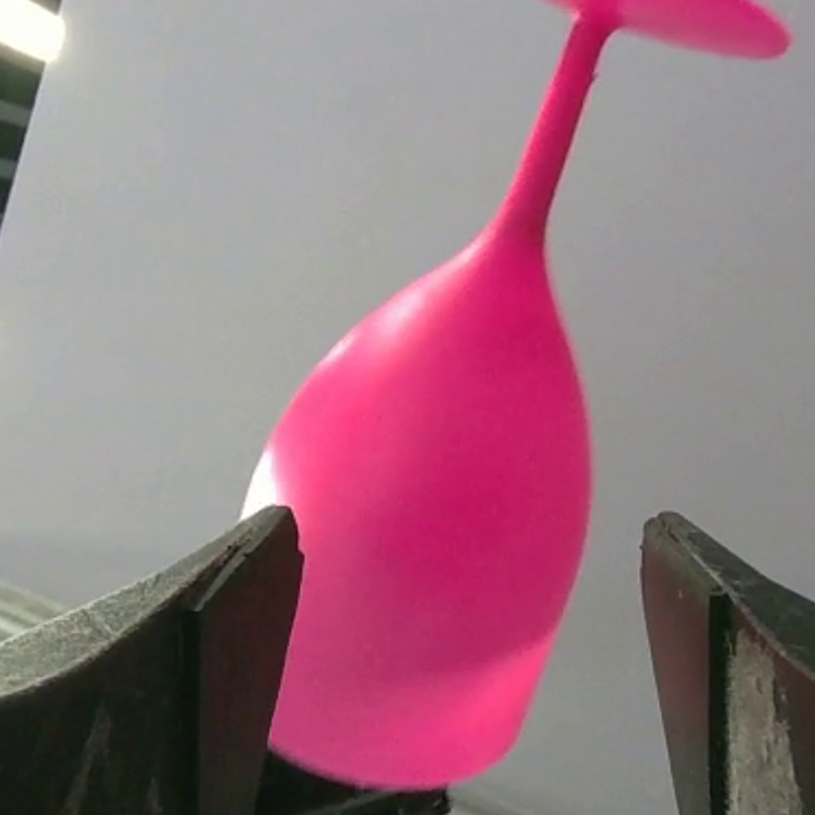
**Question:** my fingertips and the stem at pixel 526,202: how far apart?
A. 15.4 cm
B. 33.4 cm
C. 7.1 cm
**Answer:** C

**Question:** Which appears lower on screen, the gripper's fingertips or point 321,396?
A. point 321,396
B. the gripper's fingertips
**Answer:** B

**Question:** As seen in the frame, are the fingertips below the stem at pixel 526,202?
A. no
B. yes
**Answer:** B

